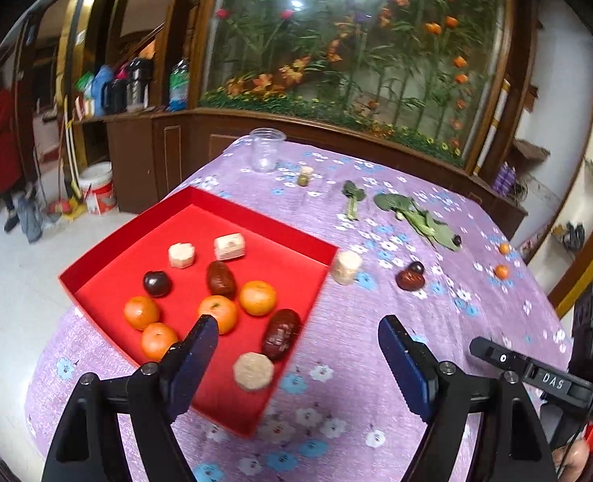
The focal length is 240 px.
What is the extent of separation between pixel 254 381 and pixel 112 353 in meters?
0.140

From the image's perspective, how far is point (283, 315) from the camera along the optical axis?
206 millimetres

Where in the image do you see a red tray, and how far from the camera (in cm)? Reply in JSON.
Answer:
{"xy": [114, 253], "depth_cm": 23.1}

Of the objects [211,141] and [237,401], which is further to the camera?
[211,141]

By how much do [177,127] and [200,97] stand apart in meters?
0.234

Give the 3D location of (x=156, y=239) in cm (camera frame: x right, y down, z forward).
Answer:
(-18.0, -0.4, 27.8)

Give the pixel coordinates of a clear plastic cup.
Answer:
(265,150)

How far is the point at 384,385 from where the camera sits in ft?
0.636

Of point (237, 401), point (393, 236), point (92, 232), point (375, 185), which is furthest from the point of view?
point (92, 232)

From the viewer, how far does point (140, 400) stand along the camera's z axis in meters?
0.053

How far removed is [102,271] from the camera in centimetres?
21.4

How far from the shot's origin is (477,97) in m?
1.035

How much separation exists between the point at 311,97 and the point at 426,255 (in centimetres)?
121.9

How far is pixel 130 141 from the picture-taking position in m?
1.168

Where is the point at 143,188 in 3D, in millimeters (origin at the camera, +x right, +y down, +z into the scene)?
(-1030, -361, 1381)

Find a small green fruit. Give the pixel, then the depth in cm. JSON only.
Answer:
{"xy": [302, 180], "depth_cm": 49.0}

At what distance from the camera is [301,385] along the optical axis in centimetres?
18.7

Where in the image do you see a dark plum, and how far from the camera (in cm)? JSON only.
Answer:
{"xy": [156, 283], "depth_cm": 20.9}

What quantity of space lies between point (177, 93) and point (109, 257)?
1361mm

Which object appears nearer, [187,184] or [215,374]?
[215,374]

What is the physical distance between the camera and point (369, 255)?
349mm
